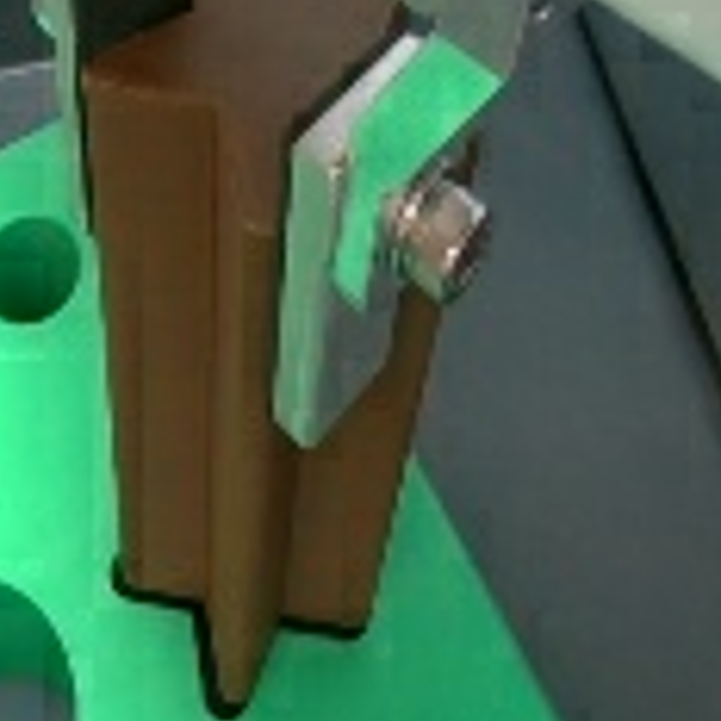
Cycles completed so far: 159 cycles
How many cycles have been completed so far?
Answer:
A total of 159 cycles have been completed so far.
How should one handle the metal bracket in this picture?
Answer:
Carefully, avoiding its edges.
Compare point (27, 344) with point (568, 65): which one is closer to the camera? Use a full sentence.
Answer:
When point (27, 344) and point (568, 65) are compared by distance to the camera, the closer is point (27, 344).
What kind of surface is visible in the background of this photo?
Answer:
There is a bright green surface with round holes, next to a dark grey area.
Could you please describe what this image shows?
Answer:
The image shows a brown, ridged block with a bolted metal bracket on its side, seen above a bright green surface with round holes.
Need the closer of the point at pixel (208, 382) and point (500, 177) to the camera. Use a full sentence.
Answer:
In the comparison between the point at pixel (208, 382) and point (500, 177), the closer to the camera is the point at pixel (208, 382).
